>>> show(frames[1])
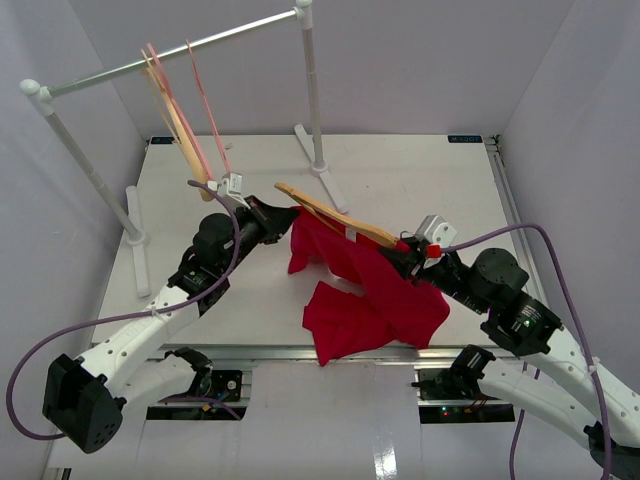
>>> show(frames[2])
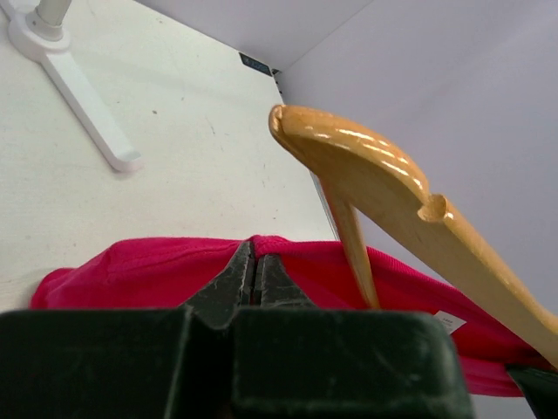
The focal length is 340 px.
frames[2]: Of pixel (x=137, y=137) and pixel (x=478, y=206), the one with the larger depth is pixel (x=478, y=206).
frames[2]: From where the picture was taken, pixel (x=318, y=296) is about sixteen centimetres away.
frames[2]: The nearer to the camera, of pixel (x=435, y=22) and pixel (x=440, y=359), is pixel (x=440, y=359).
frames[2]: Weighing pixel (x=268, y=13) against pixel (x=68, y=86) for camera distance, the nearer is pixel (x=68, y=86).
